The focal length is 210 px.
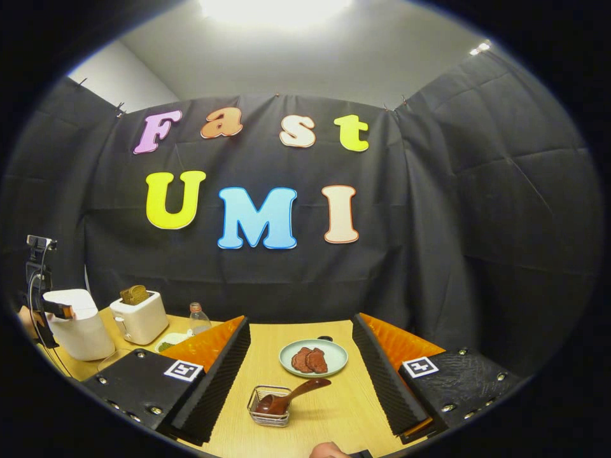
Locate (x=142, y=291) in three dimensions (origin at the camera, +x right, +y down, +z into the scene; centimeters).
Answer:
(-57.1, 24.6, 51.8)

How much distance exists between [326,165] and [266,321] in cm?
89.6

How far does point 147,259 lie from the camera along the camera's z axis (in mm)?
775

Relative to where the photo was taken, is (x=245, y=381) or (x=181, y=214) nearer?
(x=245, y=381)

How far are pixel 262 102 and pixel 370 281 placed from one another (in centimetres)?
124.8

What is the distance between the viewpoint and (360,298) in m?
0.890

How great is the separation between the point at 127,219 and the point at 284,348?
0.995m

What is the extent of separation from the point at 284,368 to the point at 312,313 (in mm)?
428

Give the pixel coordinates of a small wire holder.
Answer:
(268, 413)

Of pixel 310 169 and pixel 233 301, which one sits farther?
pixel 310 169

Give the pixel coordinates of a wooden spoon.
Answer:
[293,396]

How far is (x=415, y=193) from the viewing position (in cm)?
85.6

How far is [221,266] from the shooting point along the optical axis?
84.7 cm

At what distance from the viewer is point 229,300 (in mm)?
831

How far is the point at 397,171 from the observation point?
97.7 cm

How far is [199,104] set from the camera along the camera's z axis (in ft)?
2.873

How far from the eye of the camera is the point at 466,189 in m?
0.623

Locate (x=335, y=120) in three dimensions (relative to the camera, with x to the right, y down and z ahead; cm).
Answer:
(17.8, -72.1, 103.7)

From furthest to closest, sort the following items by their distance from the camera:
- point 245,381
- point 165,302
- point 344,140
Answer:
point 344,140
point 165,302
point 245,381

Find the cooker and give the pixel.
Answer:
[80, 327]
